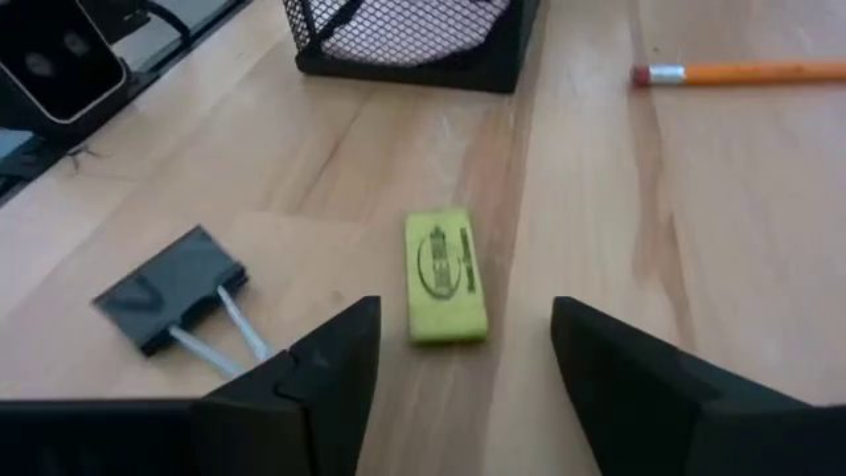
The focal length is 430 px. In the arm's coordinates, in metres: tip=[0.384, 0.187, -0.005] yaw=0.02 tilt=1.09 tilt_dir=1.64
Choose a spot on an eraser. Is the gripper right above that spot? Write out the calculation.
Eraser: pixel (447, 315)
Going straight down, the gripper lands at: (466, 321)
Offset right in the image ≈ -0.005 m
Offset up in the image ≈ 0.002 m
Image right, in the arm's axes = (cos(yaw), sin(yaw)) = (cos(0.02), sin(0.02)) = (1.000, 0.020)
Image up, in the arm's axes = (-sin(yaw), cos(yaw)) = (-0.020, 1.000)
Move = offset right × image right + offset up × image up = -0.005 × (1.000, 0.020) + 0.002 × (-0.020, 1.000) = (-0.005, 0.002) m
Goal = tip + move = (0.384, 0.187) + (-0.005, 0.002) = (0.379, 0.189) m
Distance to move = √((-0.005)² + 0.002²) = 0.005 m
Lined up (within 0.02 m)? 0.005 < 0.02, so yes
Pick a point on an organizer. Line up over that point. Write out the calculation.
Organizer: pixel (451, 44)
Going straight down, the gripper lands at: (466, 321)
Offset right in the image ≈ 0.000 m
Offset up in the image ≈ 0.120 m
Image right, in the arm's axes = (cos(yaw), sin(yaw)) = (cos(0.02), sin(0.02)) = (1.000, 0.020)
Image up, in the arm's axes = (-sin(yaw), cos(yaw)) = (-0.020, 1.000)
Move = offset right × image right + offset up × image up = 0.000 × (1.000, 0.020) + 0.120 × (-0.020, 1.000) = (-0.002, 0.120) m
Goal = tip + move = (0.384, 0.187) + (-0.002, 0.120) = (0.382, 0.307) m
Distance to move = √((-0.002)² + 0.120²) = 0.120 m
Lined up already (within 0.02 m)? 0.120 ≥ 0.02, so no
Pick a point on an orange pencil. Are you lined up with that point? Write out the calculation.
Orange pencil: pixel (718, 73)
Going straight down, the gripper lands at: (466, 321)
Offset right in the image ≈ 0.111 m
Offset up in the image ≈ 0.111 m
Image right, in the arm's axes = (cos(yaw), sin(yaw)) = (cos(0.02), sin(0.02)) = (1.000, 0.020)
Image up, in the arm's axes = (-sin(yaw), cos(yaw)) = (-0.020, 1.000)
Move = offset right × image right + offset up × image up = 0.111 × (1.000, 0.020) + 0.111 × (-0.020, 1.000) = (0.109, 0.113) m
Goal = tip + move = (0.384, 0.187) + (0.109, 0.113) = (0.493, 0.300) m
Distance to move = √(0.109² + 0.113²) = 0.157 m
Lined up (within 0.02 m)? 0.157 ≥ 0.02, so no
